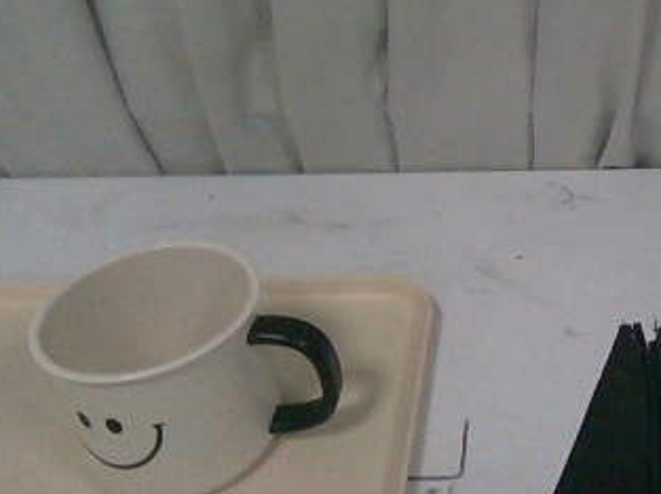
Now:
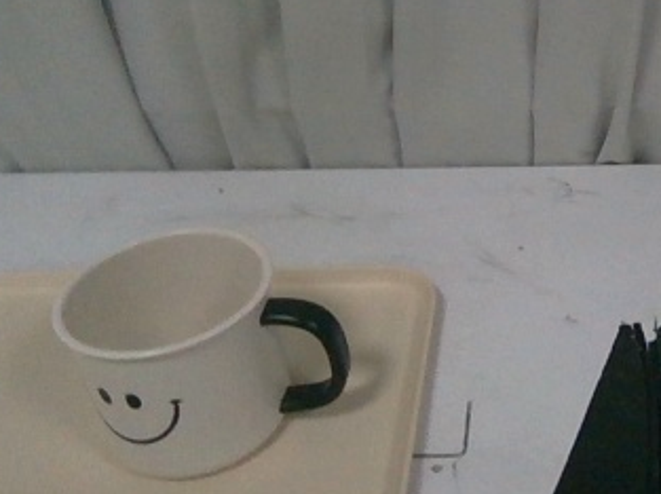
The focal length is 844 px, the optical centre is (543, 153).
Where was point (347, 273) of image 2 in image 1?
[341, 284]
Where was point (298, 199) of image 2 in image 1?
[291, 205]
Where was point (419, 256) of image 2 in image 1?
[415, 265]
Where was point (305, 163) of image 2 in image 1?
[298, 168]
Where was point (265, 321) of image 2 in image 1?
[252, 341]
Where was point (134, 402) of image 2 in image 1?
[115, 426]
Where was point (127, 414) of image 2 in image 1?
[109, 439]
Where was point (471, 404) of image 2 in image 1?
[469, 422]
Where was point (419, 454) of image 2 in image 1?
[414, 477]
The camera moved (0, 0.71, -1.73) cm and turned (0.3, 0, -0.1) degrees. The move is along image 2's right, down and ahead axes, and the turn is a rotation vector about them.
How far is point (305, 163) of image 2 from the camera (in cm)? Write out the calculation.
In image 1: (298, 168)
Lens distortion: small
Corrected for the turn = (298, 168) rotated by (-0.3, 0, 0.1) degrees = (298, 172)
Parallax in y = 172 - 163 = 9 px, too small to triangulate
Depth by eye: about 65.0 cm
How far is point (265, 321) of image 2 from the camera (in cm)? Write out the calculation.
In image 1: (252, 341)
Lens distortion: small
Corrected for the turn = (252, 341) rotated by (-0.3, 0, 0.1) degrees = (251, 345)
Parallax in y = 345 - 321 = 24 px
Pixels from centre = 345 - 153 = 192 px
Depth = (focal length * move down - pixels from centre * move ahead) / parallax = (844 * 0.71 - 192 * (-1.73)) / 24 = (599.24 - (-332.16)) / 24 = 931.4 / 24 = 38.8 cm
